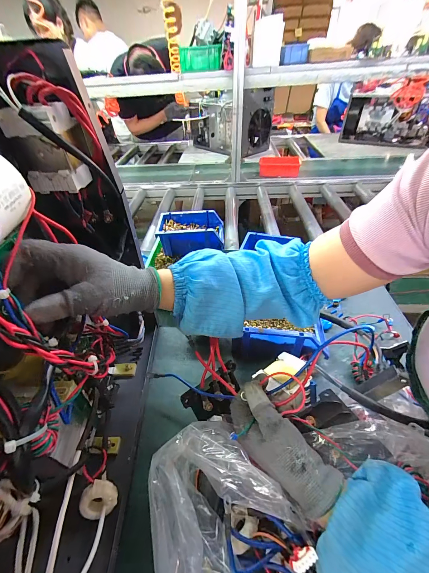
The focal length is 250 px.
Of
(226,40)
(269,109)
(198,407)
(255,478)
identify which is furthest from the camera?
(269,109)

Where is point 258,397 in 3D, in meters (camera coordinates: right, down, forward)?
(0.051, 0.135, 0.286)

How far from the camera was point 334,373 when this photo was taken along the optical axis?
0.440 m

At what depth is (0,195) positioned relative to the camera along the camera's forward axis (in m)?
0.187

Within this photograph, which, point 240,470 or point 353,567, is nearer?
point 353,567

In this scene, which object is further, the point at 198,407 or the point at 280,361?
the point at 280,361

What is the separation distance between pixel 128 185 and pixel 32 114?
1.111 m

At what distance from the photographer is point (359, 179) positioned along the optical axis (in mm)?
1279

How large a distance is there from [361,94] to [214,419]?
6.926 feet

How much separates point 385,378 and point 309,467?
7.70 inches

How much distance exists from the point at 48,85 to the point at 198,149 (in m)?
1.650

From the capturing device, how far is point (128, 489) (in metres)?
0.299

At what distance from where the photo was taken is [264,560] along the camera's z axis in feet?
0.738

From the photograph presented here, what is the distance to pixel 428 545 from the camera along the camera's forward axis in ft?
0.583

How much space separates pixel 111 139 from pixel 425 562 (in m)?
2.111

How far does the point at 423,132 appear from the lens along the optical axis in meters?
1.622

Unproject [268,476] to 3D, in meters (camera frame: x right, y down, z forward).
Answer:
(0.057, 0.202, 0.246)

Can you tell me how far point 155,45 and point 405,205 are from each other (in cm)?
156.0

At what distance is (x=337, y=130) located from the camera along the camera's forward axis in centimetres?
200.5

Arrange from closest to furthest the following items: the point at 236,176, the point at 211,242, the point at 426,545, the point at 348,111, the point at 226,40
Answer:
the point at 426,545 < the point at 211,242 < the point at 226,40 < the point at 236,176 < the point at 348,111

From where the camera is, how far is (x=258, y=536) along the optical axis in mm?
236

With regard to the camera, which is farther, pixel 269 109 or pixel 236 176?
pixel 269 109

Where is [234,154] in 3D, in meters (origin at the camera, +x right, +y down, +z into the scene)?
(0.086, -0.597, 1.215)
